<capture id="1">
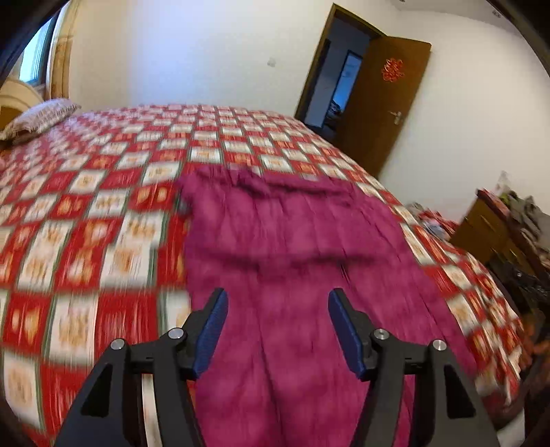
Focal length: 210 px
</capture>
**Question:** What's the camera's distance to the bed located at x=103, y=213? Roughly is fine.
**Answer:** 27 cm.

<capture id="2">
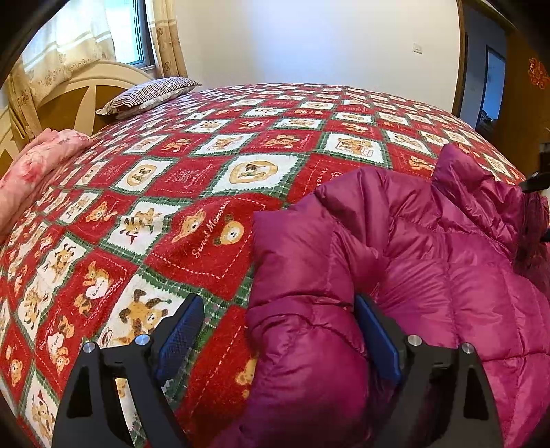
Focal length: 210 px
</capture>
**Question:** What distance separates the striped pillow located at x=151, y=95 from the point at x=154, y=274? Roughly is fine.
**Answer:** 120 cm.

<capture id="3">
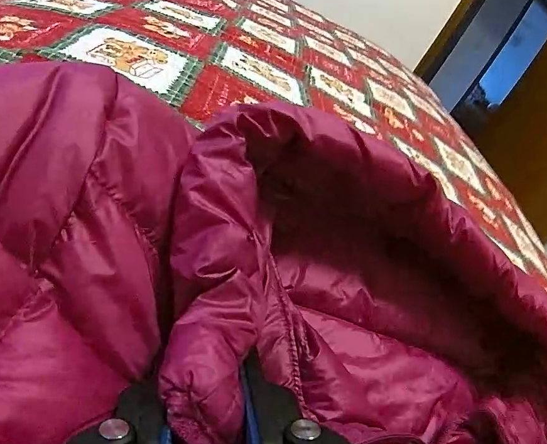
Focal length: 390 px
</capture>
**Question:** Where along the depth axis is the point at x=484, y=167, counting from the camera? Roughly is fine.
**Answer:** 57 cm.

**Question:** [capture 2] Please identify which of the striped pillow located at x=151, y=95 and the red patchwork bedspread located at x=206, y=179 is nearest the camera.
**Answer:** The red patchwork bedspread.

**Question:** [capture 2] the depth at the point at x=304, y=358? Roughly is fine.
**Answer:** 7 cm.

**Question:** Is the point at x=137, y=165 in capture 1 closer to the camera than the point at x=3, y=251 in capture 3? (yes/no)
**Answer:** No.

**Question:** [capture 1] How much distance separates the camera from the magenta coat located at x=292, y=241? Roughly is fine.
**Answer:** 33 cm.

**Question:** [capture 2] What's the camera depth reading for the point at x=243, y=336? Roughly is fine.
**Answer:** 11 cm.

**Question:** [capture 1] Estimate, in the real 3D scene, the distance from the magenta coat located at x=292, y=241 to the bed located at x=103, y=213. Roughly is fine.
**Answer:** 33 cm.

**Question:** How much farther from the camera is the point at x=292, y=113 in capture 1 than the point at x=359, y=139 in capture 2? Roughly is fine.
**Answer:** 185 cm.

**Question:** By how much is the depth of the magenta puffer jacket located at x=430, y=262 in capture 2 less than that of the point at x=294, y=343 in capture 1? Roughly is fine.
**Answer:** 11 cm.

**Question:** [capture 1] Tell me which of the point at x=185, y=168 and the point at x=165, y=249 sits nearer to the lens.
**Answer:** The point at x=165, y=249.

